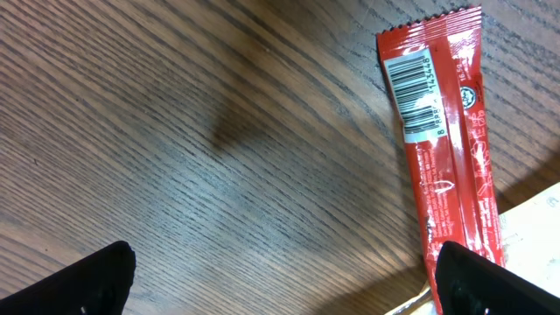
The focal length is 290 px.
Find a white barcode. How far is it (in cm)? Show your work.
Position in the image: (411, 73)
Endpoints: (406, 55), (429, 139)
Size in the image = sqrt((429 - 406)^2 + (139 - 55)^2) = 87 px
True size ≈ 3.3 cm
Distance = focal length * true size / size in the image = 290 * 3.3 / 87 = 11.0 cm
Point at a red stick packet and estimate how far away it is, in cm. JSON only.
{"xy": [430, 51], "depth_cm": 10.0}
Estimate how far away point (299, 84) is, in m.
0.11
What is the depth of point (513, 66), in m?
0.10
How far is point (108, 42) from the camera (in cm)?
11.3
